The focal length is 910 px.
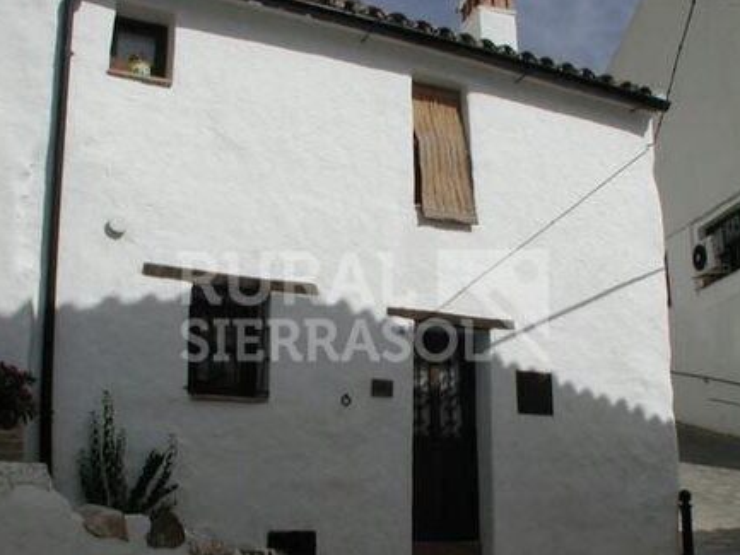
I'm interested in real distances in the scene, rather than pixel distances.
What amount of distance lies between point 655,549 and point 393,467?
2923 mm

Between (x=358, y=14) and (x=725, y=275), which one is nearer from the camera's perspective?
(x=358, y=14)

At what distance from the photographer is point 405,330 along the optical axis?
8146mm

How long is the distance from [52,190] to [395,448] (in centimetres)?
350

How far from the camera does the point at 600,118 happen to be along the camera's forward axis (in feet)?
32.4

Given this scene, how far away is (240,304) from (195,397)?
916 mm

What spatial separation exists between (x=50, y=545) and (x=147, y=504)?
7.71 ft

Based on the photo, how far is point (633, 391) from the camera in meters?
9.13

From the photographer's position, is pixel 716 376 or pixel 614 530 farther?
pixel 716 376

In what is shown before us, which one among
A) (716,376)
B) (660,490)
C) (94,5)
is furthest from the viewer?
(716,376)

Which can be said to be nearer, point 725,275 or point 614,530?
point 614,530

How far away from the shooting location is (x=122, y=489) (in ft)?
21.7

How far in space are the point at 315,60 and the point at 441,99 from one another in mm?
1458

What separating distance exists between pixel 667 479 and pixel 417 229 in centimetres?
356

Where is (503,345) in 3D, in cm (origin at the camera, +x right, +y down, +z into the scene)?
(125, 64, 857)

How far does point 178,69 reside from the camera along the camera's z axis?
7.79 metres

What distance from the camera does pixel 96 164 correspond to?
7.25m

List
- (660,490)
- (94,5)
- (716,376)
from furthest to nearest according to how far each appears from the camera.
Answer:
(716,376) → (660,490) → (94,5)

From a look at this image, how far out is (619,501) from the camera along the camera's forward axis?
28.7 ft

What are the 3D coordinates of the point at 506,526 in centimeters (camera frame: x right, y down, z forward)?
(122, 223, 812)

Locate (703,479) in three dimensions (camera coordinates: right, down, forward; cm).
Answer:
(435, 263, 1185)

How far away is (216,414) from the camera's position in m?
7.20

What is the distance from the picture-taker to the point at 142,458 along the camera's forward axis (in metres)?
6.88
